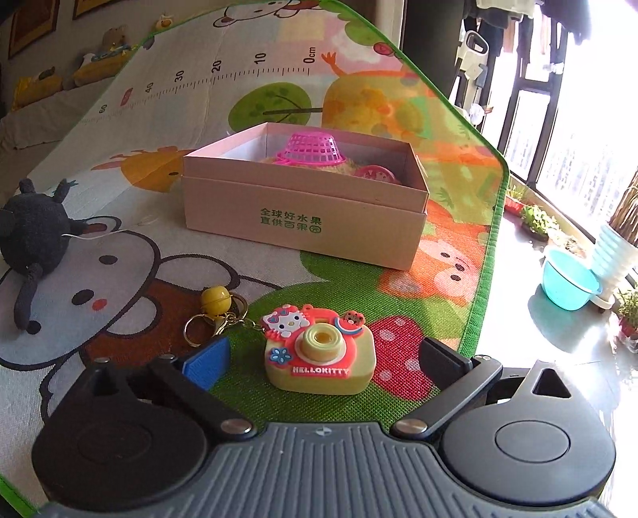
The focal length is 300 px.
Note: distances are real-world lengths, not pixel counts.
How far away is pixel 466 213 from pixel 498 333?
85.2cm

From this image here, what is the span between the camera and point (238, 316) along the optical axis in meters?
0.180

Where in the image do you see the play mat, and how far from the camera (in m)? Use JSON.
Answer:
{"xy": [159, 255], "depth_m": 0.221}

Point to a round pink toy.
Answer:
[375, 175]

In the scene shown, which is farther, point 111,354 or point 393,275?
point 393,275

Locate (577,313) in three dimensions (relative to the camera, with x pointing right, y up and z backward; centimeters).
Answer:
(131.9, -22.5, -110.8)

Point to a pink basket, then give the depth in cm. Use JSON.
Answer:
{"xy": [313, 149], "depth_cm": 31.2}

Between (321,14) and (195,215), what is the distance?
1.980 feet

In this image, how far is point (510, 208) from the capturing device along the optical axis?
198.3 cm

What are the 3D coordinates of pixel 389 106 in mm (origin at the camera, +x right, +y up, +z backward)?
(123, 304, -484)

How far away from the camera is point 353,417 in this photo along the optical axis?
0.435ft

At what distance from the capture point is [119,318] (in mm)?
163

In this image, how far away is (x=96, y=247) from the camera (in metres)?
0.219

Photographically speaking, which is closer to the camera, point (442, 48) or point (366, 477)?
point (366, 477)

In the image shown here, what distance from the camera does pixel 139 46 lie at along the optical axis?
594mm

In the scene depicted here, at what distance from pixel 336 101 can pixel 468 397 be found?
55.2 centimetres

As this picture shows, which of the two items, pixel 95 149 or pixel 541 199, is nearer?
pixel 95 149

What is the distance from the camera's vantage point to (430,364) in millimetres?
117

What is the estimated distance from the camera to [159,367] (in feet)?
0.259

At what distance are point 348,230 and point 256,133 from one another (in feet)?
0.699
